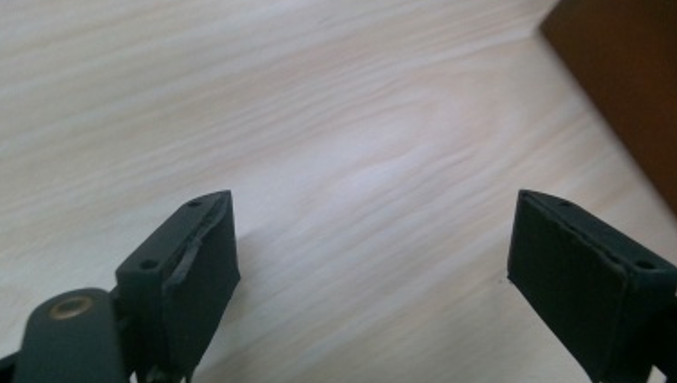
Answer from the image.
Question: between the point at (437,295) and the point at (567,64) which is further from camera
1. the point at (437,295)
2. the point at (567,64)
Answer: 2

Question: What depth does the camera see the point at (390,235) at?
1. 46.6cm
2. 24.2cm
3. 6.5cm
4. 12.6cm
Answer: 4

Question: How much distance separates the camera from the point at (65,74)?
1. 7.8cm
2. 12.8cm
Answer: 2

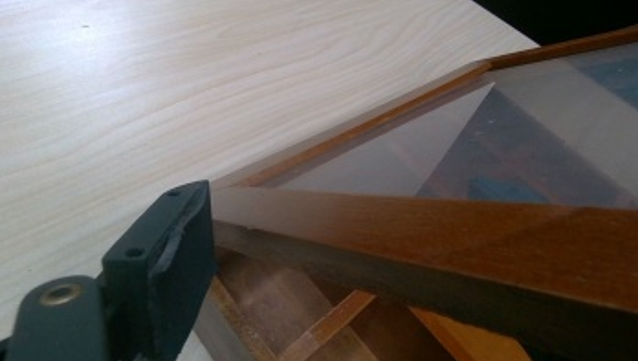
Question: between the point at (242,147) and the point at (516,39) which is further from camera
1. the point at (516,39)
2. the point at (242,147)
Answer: 1

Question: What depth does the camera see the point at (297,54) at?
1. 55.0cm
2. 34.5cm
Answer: 2

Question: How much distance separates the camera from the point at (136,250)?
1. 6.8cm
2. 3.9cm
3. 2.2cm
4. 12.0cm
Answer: 1

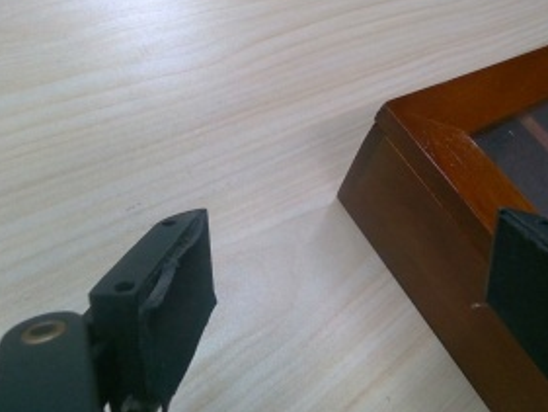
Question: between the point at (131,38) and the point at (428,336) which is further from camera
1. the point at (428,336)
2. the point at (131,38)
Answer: 2

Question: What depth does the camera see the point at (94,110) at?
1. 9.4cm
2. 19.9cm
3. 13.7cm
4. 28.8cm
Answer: 2

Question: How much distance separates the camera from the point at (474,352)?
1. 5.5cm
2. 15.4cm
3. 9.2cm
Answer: 2

